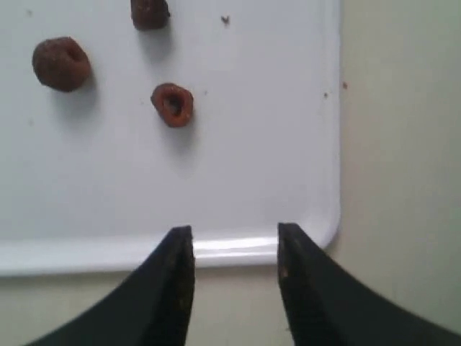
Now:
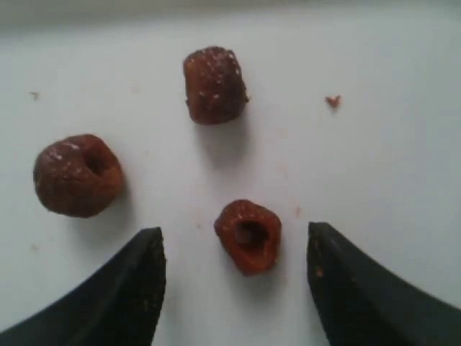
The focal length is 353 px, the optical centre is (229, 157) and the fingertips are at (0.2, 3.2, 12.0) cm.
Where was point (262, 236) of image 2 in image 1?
[180, 103]
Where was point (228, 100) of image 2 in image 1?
[155, 11]
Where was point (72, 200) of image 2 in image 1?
[58, 76]
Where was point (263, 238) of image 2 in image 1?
[181, 104]
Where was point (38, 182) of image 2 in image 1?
[35, 64]
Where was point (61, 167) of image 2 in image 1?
[51, 54]
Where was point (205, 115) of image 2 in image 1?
[142, 23]
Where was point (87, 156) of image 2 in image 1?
[67, 50]
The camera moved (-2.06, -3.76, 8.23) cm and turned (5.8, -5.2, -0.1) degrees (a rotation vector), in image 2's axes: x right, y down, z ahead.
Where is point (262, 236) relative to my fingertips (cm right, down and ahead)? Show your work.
Same point in image 1: (180, 103)
Lens distortion: small
Without the rotation = (180, 103) rotated by (-5.8, 5.2, 0.1) degrees = (213, 139)
Shift in y = 139 - 236 = -97 px
Pixels from centre = 139 - 157 = -18 px
Depth = (focal length * move down - pixels from centre * move ahead) / shift = (353 * (-3.76) - (-18) * 8.23) / (-97) = (-1327.28 - (-148.14)) / (-97) = -1179.14 / (-97) = 12.2 cm
Right of the camera = (x - centre x) * depth / focal length = (262 - 229) * 12.2 / 353 = 1.1 cm
Down from the camera = (y - centre y) * depth / focal length = (236 - 157) * 12.2 / 353 = 2.7 cm
Offset = (right, down, depth) - fingertips = (1.1, 2.7, 12.2) - (0.2, 3.2, 12.0) = (0.9, -0.5, 0.2) cm
Would closing now pinch that exact spot? yes
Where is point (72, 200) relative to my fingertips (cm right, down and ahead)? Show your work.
Same point in image 1: (58, 76)
Lens distortion: small
Without the rotation = (58, 76) rotated by (-5.8, 5.2, 0.1) degrees = (99, 115)
Shift in y = 115 - 200 = -85 px
Pixels from centre = 115 - 157 = -42 px
Depth = (focal length * move down - pixels from centre * move ahead) / shift = (353 * (-3.76) - (-42) * 8.23) / (-85) = (-1327.28 - (-345.66)) / (-85) = -981.62 / (-85) = 11.5 cm
Right of the camera = (x - centre x) * depth / focal length = (72 - 229) * 11.5 / 353 = -5.1 cm
Down from the camera = (y - centre y) * depth / focal length = (200 - 157) * 11.5 / 353 = 1.4 cm
Offset = (right, down, depth) - fingertips = (-5.1, 1.4, 11.5) - (0.2, 3.2, 12.0) = (-5.3, -1.8, -0.5) cm
Would closing now pinch that exact spot? no
